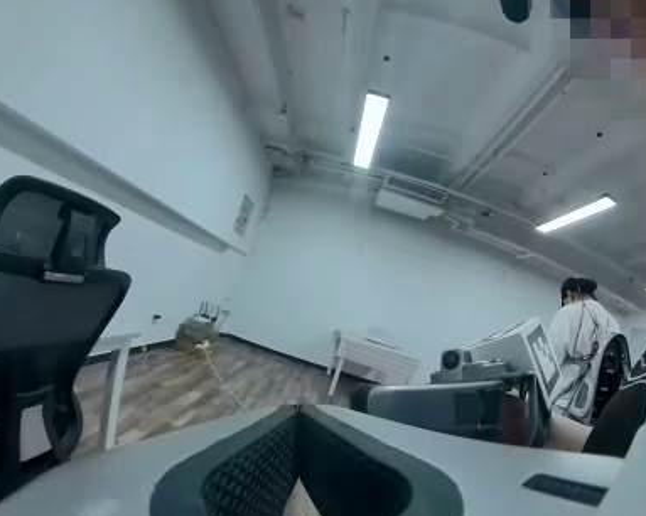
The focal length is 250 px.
estimated depth of pixel <290, 381> (meters):
2.80
pixel <156, 243> range from camera (meters):
1.96
depth at pixel <441, 297> (meters):
3.79
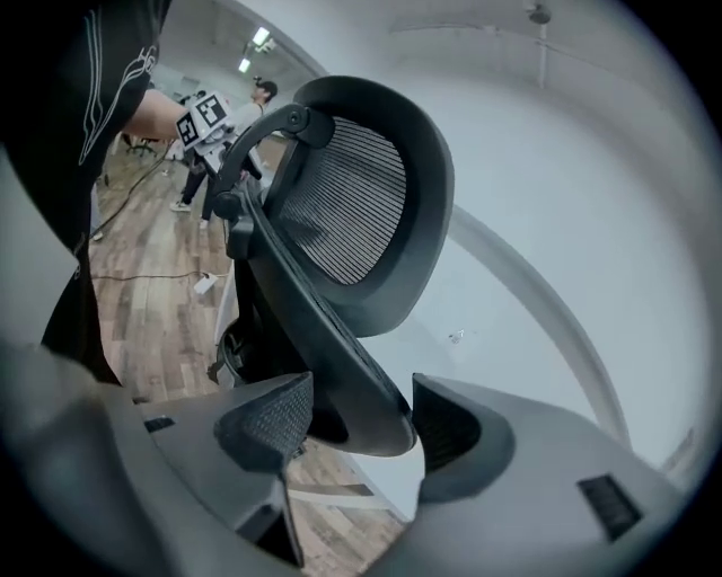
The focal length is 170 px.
estimated depth of pixel <486, 191> (meters):
0.78
pixel <205, 269> range from camera (meters):
1.12
depth at pixel <204, 263> (meters):
1.15
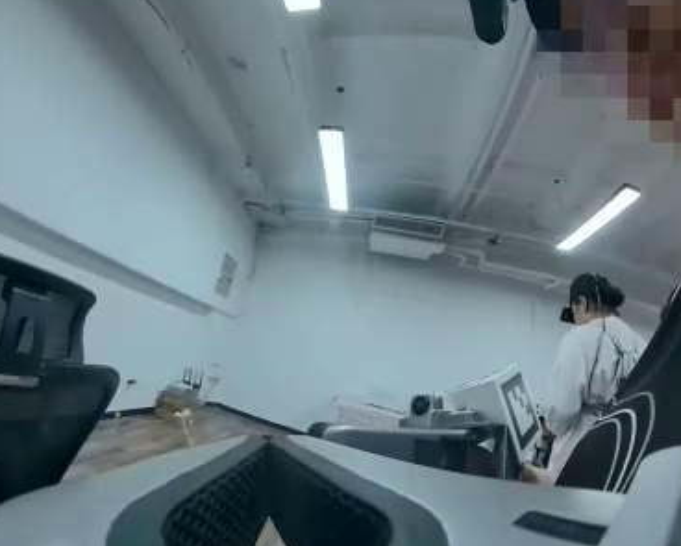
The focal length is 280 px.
estimated depth of pixel <108, 343> (meters):
1.75
pixel <424, 160> range from camera (meters):
2.95
depth at pixel <361, 278> (meters):
3.99
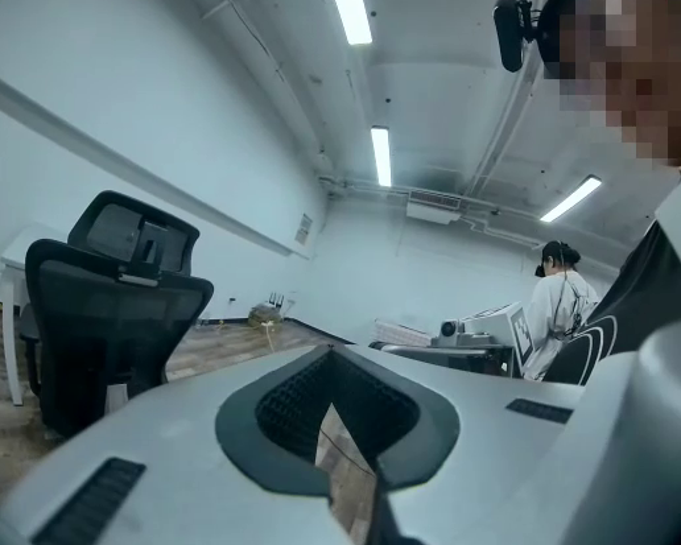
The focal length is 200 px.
estimated depth of pixel <469, 254> (meters):
3.37
pixel <459, 223> range from camera (meters):
3.48
depth at pixel <305, 230> (meters):
3.67
